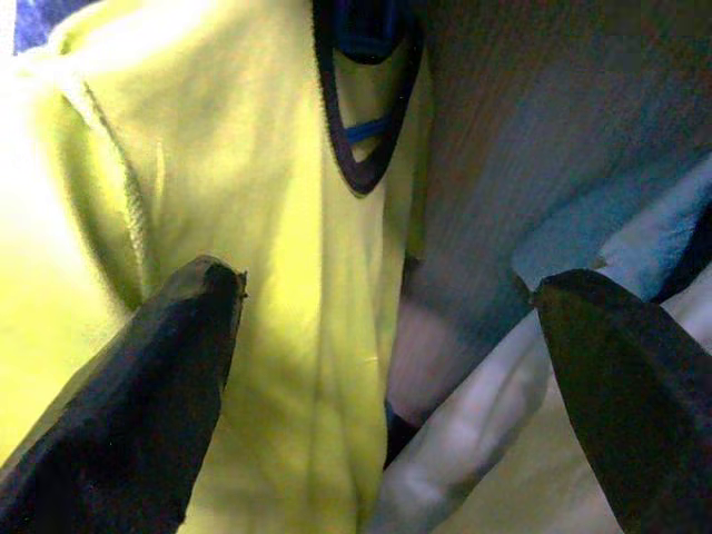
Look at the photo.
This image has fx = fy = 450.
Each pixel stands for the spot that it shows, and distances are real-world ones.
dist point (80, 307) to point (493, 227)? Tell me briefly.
40.9 cm or so.
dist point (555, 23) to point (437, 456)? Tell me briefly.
35.0 cm or so.
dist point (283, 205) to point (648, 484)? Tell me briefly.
13.0 cm or so.
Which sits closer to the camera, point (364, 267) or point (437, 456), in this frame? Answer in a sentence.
Point (364, 267) is closer.
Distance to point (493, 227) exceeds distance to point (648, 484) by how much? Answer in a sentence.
The gap is 37.9 cm.
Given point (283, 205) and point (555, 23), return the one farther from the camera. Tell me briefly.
Point (555, 23), by depth.
